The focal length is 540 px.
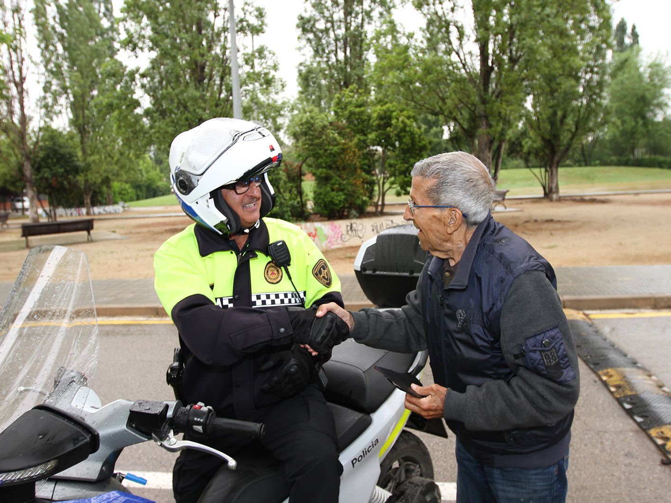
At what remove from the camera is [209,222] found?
206 cm

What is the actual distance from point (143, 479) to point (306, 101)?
112ft

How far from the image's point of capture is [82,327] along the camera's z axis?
1.93 meters

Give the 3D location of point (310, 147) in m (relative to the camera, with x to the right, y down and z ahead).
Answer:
(-0.83, -3.39, 17.74)

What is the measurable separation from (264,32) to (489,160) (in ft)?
33.7

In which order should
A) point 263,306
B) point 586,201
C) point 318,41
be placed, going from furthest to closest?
point 318,41 → point 586,201 → point 263,306

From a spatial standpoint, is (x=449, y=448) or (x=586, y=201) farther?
(x=586, y=201)

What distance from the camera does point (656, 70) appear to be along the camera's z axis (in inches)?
2340

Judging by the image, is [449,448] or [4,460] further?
[449,448]

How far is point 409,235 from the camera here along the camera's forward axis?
3.29 metres

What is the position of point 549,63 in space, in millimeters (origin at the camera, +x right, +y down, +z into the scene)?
(6006, -5276, 15240)

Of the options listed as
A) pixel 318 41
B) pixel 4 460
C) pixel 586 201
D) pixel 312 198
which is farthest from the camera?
pixel 318 41

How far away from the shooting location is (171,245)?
2.08 meters

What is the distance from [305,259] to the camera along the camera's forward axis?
7.41 ft

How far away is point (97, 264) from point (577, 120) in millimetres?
23925

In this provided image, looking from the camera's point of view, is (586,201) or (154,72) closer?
(154,72)

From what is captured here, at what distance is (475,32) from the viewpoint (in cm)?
1610

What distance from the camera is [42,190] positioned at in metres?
31.3

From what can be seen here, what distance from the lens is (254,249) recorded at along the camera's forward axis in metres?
2.12

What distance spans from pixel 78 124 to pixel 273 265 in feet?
134

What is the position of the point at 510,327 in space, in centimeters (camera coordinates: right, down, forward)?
(55, 24, 170)

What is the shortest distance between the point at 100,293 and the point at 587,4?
15073mm

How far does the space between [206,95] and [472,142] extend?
10.4 m
